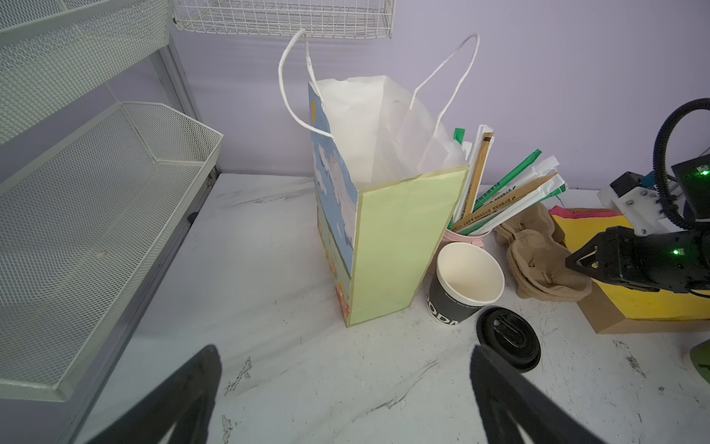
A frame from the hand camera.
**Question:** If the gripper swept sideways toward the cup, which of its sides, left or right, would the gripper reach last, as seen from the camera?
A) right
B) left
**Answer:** A)

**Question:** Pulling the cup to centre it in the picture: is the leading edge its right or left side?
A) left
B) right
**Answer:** A)

